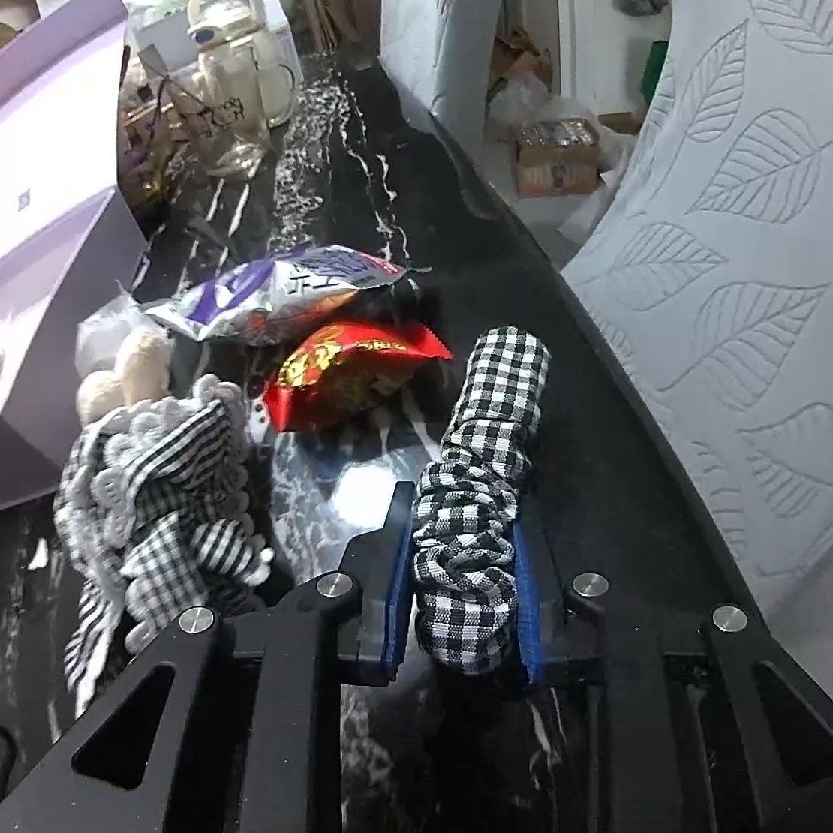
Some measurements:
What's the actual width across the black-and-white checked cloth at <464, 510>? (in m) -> That'd be about 0.023 meters.
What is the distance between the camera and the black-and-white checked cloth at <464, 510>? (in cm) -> About 10.0 centimeters.
